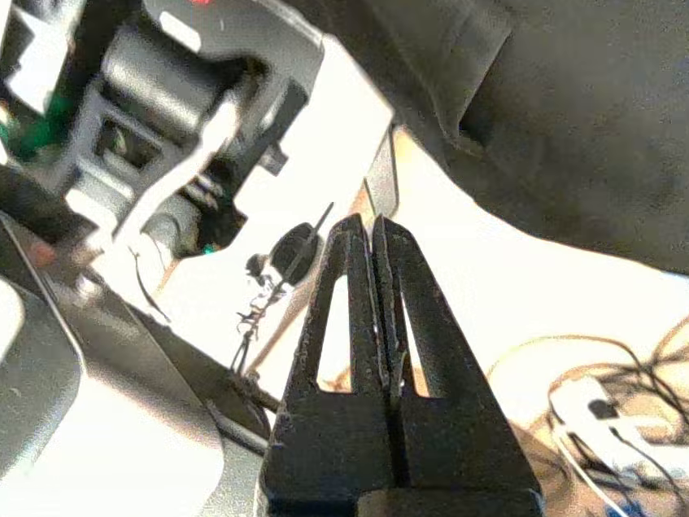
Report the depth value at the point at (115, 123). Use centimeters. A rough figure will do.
51 centimeters
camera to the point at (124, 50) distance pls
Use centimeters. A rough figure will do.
50 centimeters
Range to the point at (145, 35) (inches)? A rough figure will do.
20 inches
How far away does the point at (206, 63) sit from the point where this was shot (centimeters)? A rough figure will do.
50 centimeters
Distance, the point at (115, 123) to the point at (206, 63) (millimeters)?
108 millimeters
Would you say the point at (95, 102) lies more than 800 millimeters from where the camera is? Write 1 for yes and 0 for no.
0
